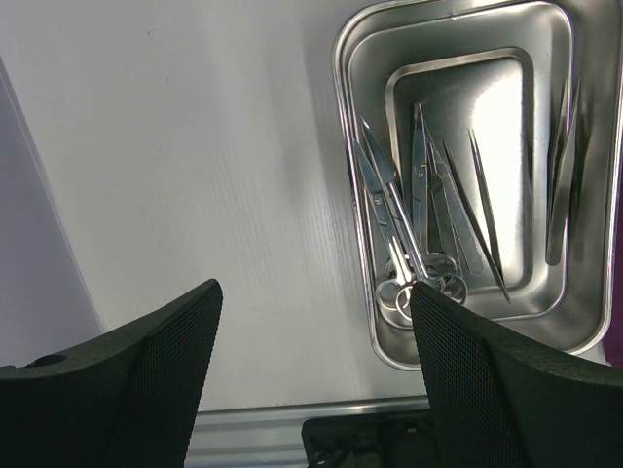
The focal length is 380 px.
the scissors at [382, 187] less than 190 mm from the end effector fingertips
yes
